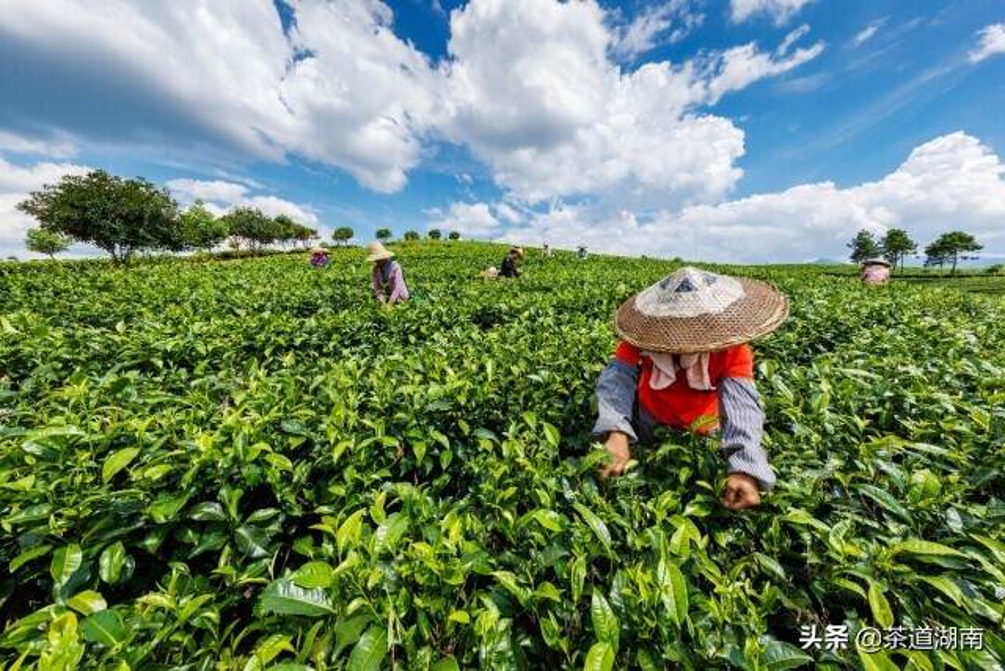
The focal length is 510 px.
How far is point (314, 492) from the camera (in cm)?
122.6
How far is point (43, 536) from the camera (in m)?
0.999
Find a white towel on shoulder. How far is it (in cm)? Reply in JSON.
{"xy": [682, 363], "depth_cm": 144.4}
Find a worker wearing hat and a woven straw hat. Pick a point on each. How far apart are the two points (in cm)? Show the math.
Worker wearing hat: pixel (693, 371), depth ~ 142.2 cm
Woven straw hat: pixel (699, 313), depth ~ 132.3 cm
Offset across the image ~ 15.9 cm
Depth offset = 142.2 - 132.3 = 9.9 cm
Straight-line distance = sqrt(offset across the image**2 + depth offset**2) = sqrt(15.9**2 + 9.9**2) = 18.7 cm
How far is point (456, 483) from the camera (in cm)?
138.3
